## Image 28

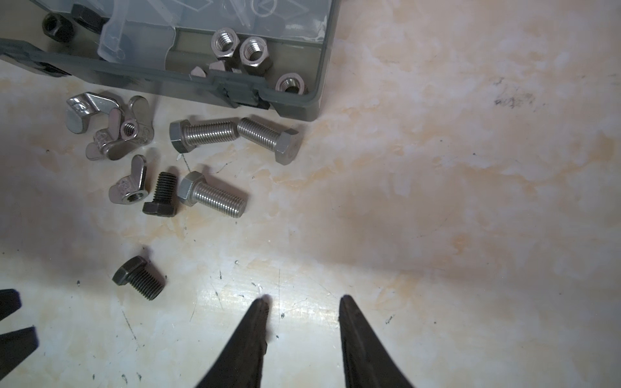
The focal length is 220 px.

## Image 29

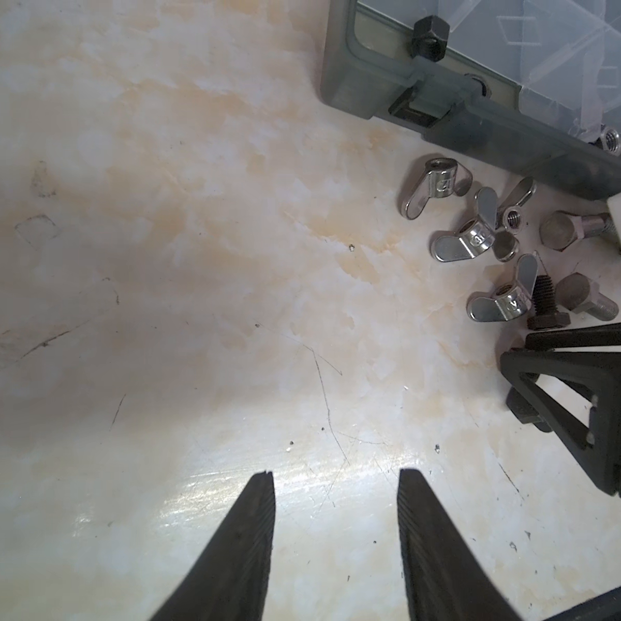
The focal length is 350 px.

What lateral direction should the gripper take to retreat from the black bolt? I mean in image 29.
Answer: Left.
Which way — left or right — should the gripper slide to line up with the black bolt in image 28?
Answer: Left.
